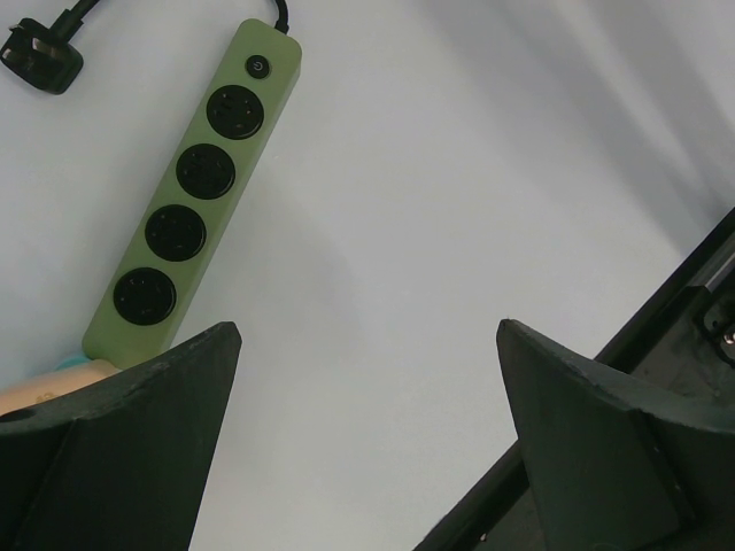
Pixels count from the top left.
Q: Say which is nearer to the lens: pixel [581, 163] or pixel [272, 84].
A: pixel [272, 84]
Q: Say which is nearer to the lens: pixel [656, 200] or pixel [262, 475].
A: pixel [262, 475]
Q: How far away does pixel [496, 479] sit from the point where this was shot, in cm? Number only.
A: 37.3
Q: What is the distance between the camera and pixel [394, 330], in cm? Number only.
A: 35.2
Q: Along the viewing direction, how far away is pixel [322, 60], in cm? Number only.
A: 34.0
